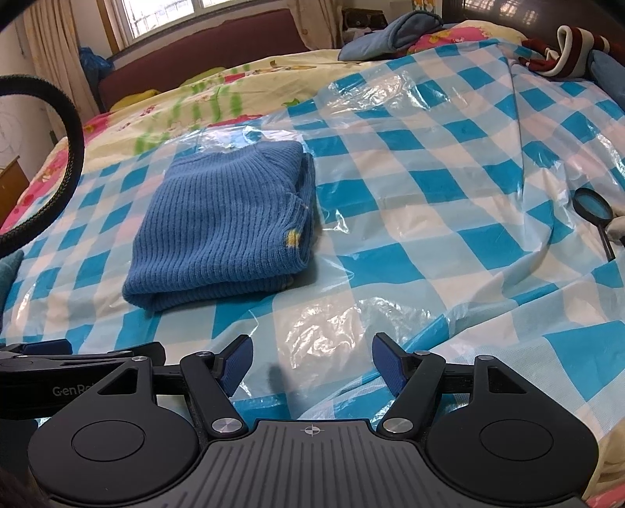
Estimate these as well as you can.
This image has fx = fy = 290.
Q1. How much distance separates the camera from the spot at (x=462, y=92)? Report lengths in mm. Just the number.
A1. 387

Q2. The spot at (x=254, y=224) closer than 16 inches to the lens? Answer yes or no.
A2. yes

